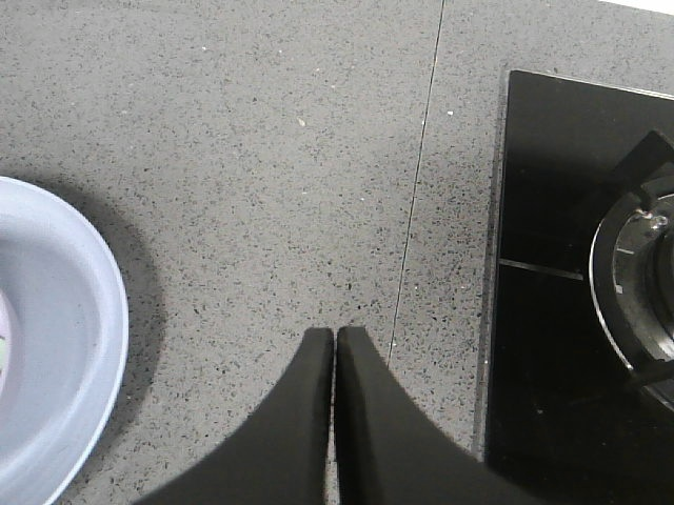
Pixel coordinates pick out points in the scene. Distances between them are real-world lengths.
The straight-line distance between point (157, 49) and point (610, 192) is 0.360 m.
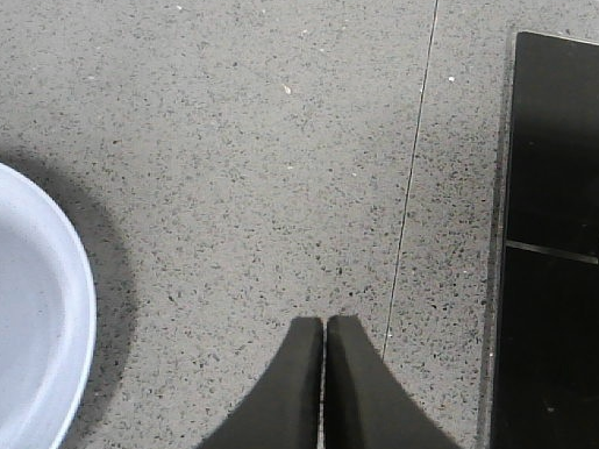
The straight-line distance between point (399, 351) and point (30, 354) is 0.193 m.
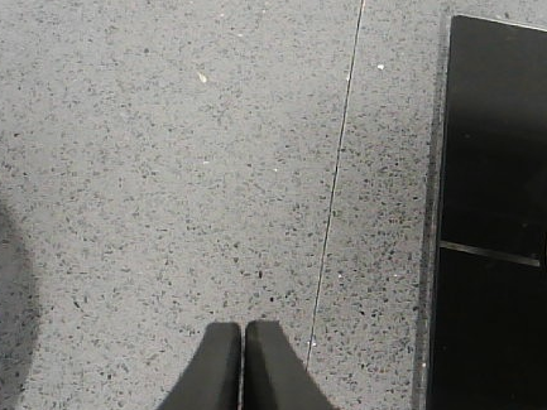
The straight-line distance between point (321, 110) and point (121, 9) is 0.150 m.
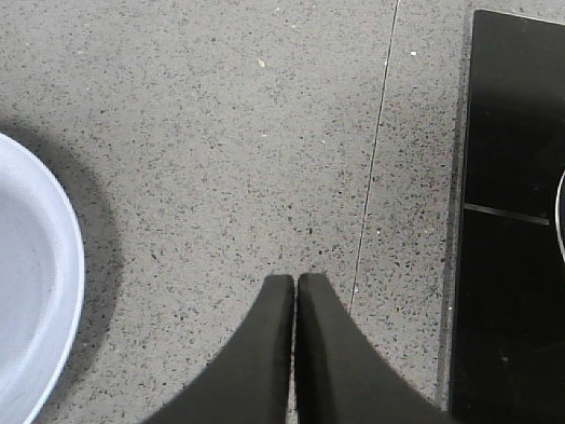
The straight-line distance between point (557, 10) and point (531, 125) is 0.124 m.
